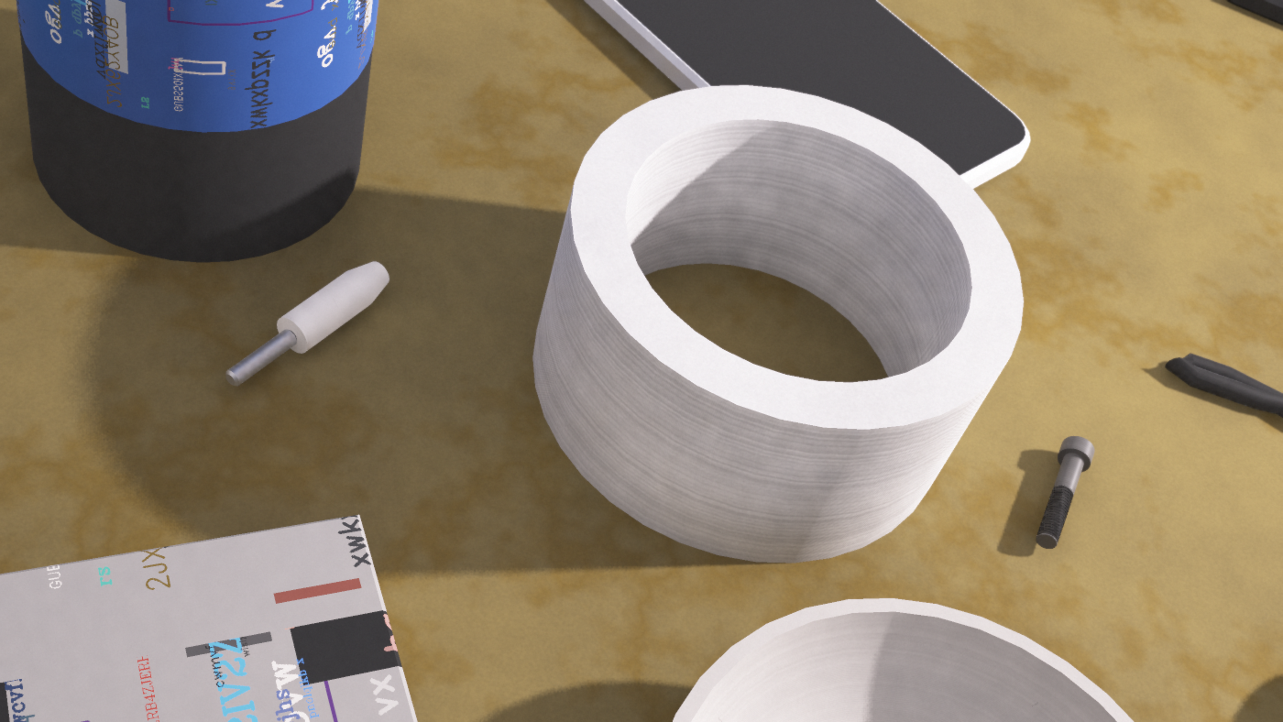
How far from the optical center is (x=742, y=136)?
1.172 ft

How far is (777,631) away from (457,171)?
0.511ft

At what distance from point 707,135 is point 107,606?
16.4 centimetres

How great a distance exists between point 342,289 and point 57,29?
0.259ft

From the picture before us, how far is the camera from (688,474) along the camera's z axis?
0.318 m

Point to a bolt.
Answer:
[1064, 488]

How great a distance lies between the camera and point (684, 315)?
377mm

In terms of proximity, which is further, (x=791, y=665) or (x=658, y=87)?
(x=658, y=87)

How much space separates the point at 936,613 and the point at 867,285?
99 mm

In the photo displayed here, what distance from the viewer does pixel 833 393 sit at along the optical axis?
0.306 m

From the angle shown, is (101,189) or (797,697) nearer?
(797,697)

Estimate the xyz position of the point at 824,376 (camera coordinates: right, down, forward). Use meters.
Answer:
(0.044, 0.004, 0.374)

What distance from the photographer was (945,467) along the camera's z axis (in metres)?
0.364

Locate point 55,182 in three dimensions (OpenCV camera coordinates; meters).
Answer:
(-0.131, -0.040, 0.351)

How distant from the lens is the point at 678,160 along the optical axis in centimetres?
35.3

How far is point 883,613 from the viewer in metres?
0.303

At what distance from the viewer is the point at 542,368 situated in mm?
347
